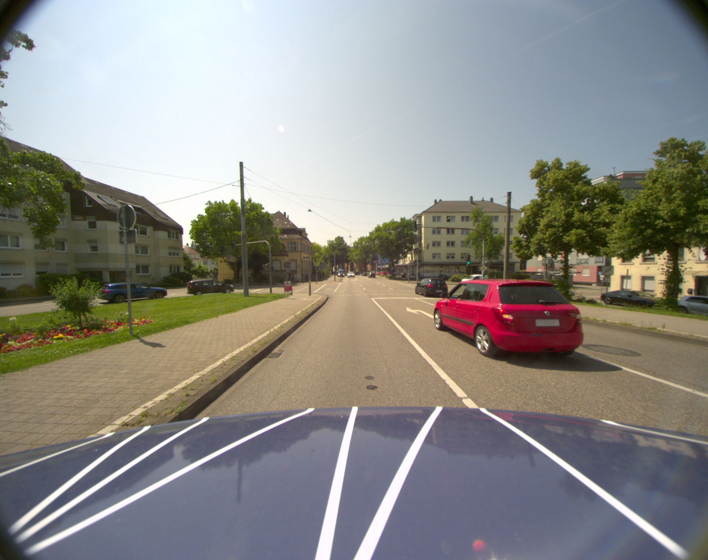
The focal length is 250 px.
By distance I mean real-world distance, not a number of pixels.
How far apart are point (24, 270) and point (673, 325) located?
45544 mm

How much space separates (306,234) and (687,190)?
54491 millimetres

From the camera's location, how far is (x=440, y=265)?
57359mm

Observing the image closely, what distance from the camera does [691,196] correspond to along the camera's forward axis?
1252 centimetres

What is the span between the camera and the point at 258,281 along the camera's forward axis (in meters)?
42.4

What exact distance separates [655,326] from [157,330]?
15595 mm

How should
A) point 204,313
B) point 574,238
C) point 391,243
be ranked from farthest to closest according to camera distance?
point 391,243
point 574,238
point 204,313

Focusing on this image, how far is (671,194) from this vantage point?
12.3 metres

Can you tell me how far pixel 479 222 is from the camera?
49685mm

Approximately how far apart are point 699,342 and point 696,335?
3.07 feet

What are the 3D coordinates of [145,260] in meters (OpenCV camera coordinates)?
(-29.73, -3.17, 35.15)

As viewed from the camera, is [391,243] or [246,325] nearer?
[246,325]

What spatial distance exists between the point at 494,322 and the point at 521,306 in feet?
1.81

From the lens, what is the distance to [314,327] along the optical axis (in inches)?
351

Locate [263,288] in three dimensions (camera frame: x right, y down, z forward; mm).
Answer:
(-12291, 802, 33200)

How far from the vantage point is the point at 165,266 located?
3737cm

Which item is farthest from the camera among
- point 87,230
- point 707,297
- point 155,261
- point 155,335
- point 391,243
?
point 391,243

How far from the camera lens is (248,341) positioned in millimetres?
6434

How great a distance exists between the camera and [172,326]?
7.78m

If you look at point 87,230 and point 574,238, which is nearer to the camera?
point 574,238

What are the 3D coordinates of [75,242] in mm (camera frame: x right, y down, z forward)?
(-33195, -4772, 29462)

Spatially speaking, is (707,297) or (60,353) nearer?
(60,353)

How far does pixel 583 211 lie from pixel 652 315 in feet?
47.8
